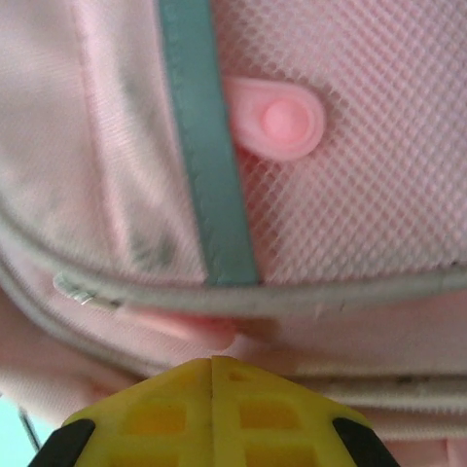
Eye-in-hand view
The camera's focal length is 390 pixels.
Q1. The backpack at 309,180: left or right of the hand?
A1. right

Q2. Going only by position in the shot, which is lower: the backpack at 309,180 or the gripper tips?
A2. the gripper tips

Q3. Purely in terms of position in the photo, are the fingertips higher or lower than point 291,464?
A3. higher

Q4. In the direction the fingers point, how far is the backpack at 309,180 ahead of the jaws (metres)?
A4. 0.018

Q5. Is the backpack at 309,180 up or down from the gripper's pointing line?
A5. up

